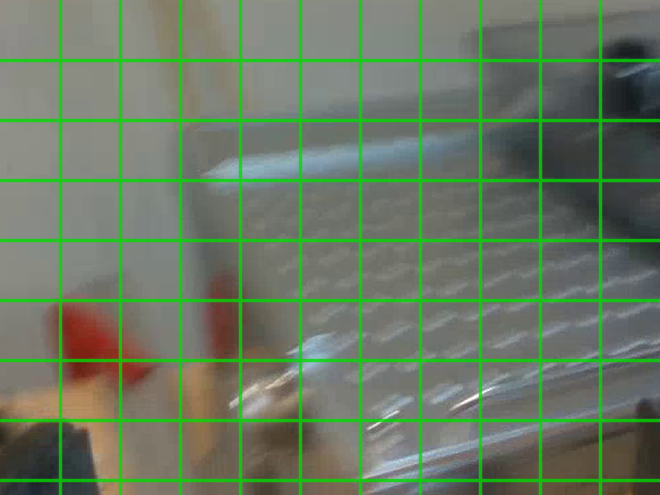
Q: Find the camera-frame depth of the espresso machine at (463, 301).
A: 301 mm
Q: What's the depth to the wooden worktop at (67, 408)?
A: 700 mm
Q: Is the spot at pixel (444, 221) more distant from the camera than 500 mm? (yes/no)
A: no
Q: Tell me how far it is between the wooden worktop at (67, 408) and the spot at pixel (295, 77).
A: 342 mm
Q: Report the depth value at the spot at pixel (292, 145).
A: 411 mm
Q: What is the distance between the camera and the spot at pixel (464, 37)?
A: 641 mm
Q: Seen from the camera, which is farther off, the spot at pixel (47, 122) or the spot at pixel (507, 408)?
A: the spot at pixel (47, 122)
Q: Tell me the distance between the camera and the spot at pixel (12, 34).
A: 557 mm
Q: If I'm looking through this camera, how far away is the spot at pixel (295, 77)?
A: 622 mm
